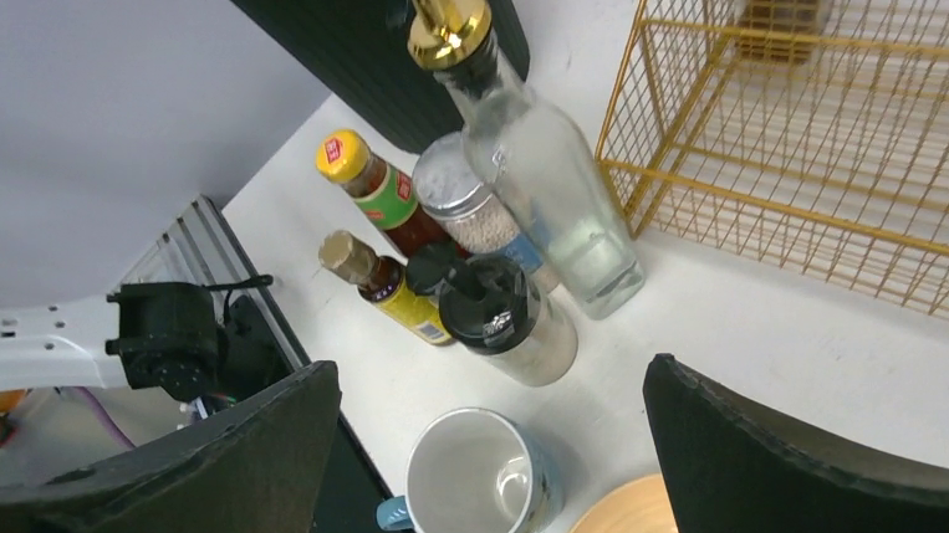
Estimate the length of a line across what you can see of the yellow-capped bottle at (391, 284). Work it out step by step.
Real size ≈ 3.3 cm
Endpoints: (377, 306), (404, 267)
Size in the image = sqrt((404 - 377)^2 + (306 - 267)^2) = 47 px
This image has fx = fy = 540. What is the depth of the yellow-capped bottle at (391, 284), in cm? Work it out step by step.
Depth = focal length * real size / size in the image = 540 * 3.3 / 47 = 37.9 cm
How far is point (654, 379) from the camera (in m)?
0.14
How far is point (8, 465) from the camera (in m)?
0.67
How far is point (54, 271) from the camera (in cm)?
67.6
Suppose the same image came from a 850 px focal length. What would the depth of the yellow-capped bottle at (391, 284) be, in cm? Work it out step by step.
Depth = focal length * real size / size in the image = 850 * 3.3 / 47 = 59.7 cm
